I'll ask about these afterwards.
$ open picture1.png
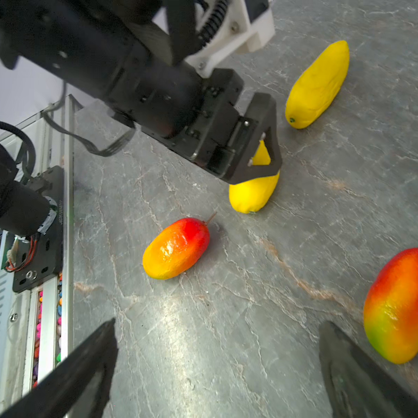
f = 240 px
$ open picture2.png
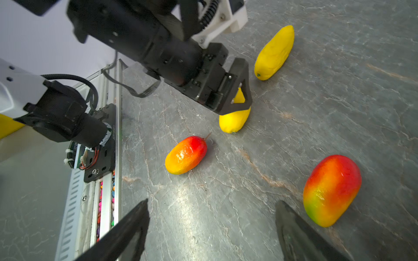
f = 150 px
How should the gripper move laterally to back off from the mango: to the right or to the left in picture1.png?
Left.
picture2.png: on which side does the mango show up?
Right.
